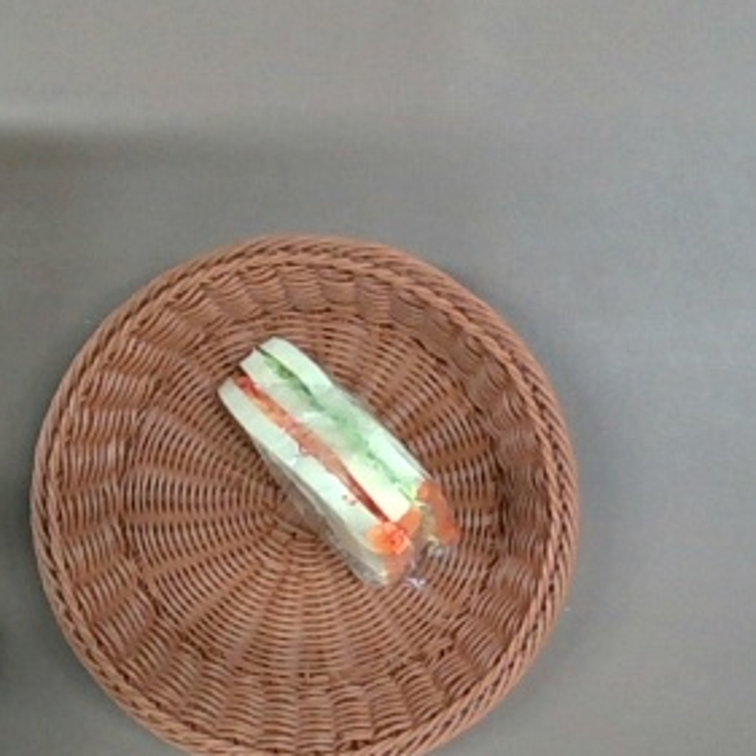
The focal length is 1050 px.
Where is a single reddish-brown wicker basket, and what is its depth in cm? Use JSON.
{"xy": [149, 620], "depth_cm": 60.3}
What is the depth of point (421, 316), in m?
0.565
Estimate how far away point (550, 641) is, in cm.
61.9
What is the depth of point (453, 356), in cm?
57.8
